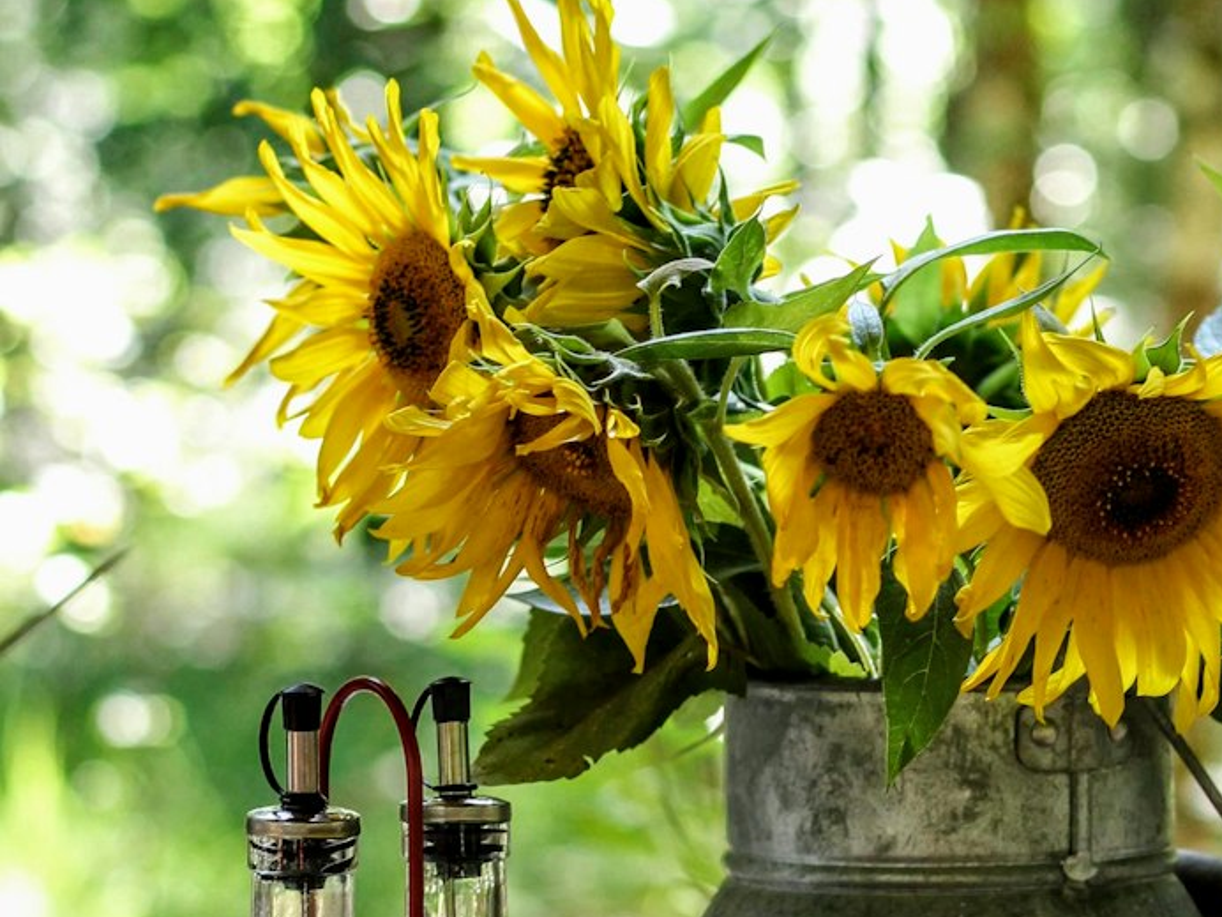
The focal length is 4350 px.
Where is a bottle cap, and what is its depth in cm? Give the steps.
Pixel: (454, 790)
Edges: (444, 679), (470, 870)
Apparent span = √((470 - 444)² + (870 - 679)²) = 193 px
True span ≈ 6.0 cm
Depth = focal length · true span / apparent span = 4350 · 6.0 / 193 = 135.2 cm
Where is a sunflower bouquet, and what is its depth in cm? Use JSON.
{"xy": [935, 430], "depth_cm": 128.3}
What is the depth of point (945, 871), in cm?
139.4
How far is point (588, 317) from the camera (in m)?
1.34
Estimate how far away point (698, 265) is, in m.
1.32
